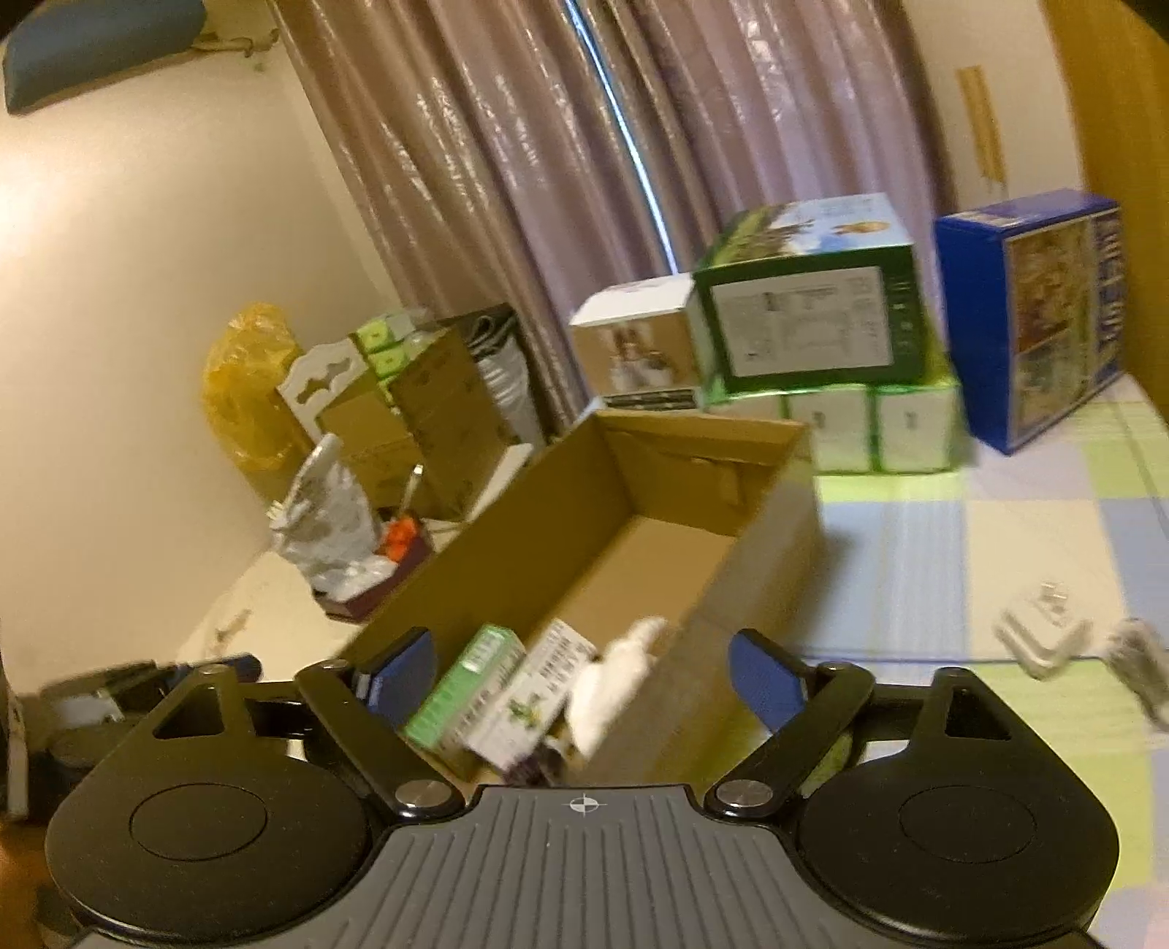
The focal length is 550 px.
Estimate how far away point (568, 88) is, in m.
1.18
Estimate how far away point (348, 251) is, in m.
1.77
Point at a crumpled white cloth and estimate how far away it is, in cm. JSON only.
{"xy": [614, 679], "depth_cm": 36.3}
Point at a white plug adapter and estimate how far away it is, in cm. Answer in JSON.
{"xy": [1038, 636], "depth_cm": 26.2}
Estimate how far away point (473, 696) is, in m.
0.38
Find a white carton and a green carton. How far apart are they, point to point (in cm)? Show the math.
White carton: at (534, 694), depth: about 38.9 cm
Green carton: at (468, 687), depth: about 38.4 cm
Offset in the image plane: about 4.9 cm
Depth offset = 38.9 - 38.4 = 0.5 cm
Total distance = sqrt(offset in the image plane^2 + depth offset^2) = sqrt(4.9^2 + 0.5^2) = 4.9 cm
